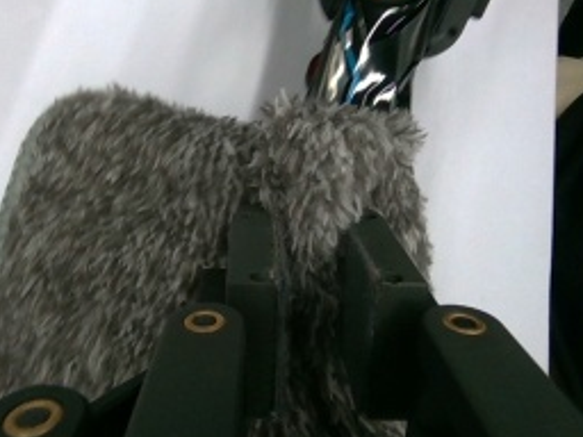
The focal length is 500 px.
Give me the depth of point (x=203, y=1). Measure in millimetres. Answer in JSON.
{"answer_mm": 206}

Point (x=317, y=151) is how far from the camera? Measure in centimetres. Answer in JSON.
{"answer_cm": 10.0}

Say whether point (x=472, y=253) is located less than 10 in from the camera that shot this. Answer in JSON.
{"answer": true}

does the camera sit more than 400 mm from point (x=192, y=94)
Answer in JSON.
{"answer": false}

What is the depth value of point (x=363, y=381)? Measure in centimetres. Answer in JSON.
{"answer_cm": 8.2}

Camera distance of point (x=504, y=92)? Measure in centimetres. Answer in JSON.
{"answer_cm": 21.9}

